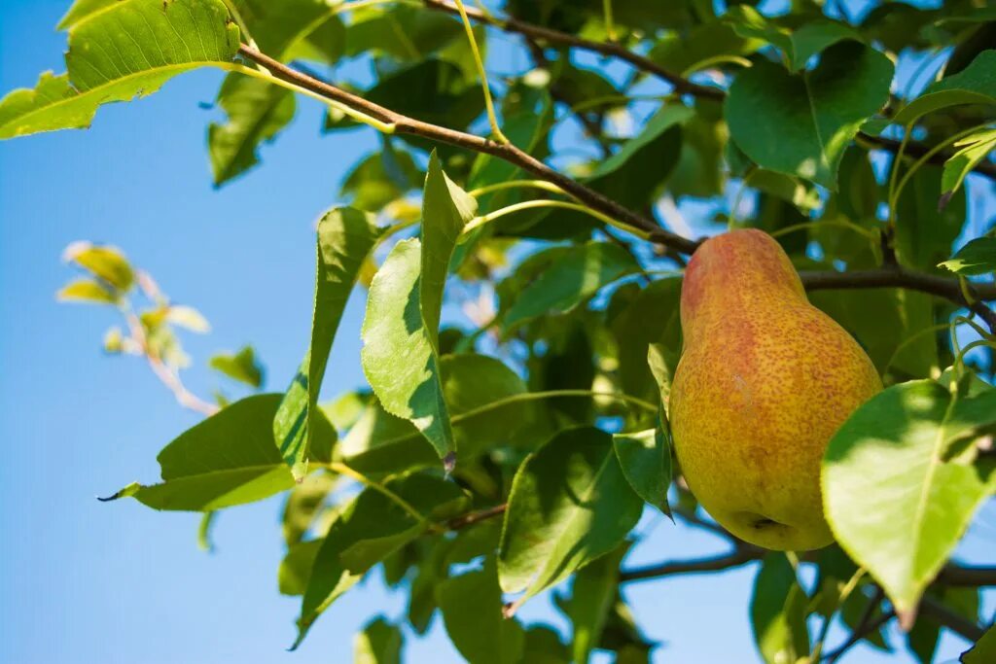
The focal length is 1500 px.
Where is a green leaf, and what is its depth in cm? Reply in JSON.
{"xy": [327, 317], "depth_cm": 49.7}
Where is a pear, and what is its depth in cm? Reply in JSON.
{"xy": [761, 390], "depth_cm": 44.4}
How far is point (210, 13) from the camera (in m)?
0.481
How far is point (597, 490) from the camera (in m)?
0.531
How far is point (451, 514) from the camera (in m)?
0.603
